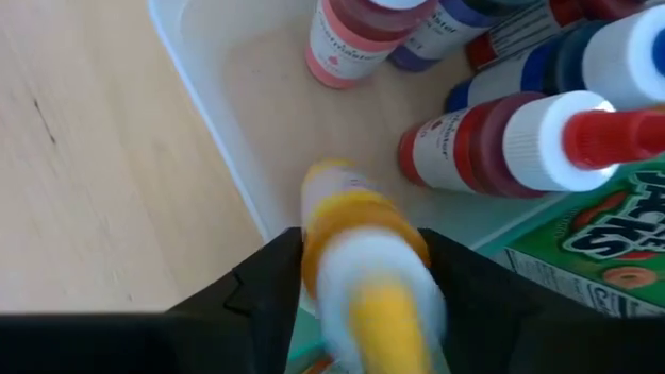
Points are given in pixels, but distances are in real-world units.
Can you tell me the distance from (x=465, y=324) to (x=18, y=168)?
194mm

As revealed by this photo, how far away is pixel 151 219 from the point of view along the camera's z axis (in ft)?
0.546

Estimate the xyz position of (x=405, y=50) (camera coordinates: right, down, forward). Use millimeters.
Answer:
(34, -63, 160)

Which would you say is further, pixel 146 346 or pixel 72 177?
pixel 72 177

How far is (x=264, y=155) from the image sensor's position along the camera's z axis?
17.3 cm

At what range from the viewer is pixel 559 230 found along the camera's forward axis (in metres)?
0.136

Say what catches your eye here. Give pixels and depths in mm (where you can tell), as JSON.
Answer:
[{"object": "clear bin", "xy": [205, 70]}, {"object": "small yellow bottle", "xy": [359, 240], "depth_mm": 75}]

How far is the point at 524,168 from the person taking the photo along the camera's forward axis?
99 millimetres

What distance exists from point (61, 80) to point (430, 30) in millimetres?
165

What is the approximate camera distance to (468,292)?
0.242ft

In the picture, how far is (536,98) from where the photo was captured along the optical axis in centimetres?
10.7

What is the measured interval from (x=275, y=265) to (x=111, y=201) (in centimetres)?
12.6

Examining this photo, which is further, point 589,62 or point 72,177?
point 72,177

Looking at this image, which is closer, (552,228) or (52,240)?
(552,228)

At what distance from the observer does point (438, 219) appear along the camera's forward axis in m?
0.189

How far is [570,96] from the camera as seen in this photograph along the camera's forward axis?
3.63 inches

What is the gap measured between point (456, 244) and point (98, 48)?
17.6 cm

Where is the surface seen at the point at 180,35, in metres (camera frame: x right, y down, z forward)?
(-0.073, -0.073, 0.164)
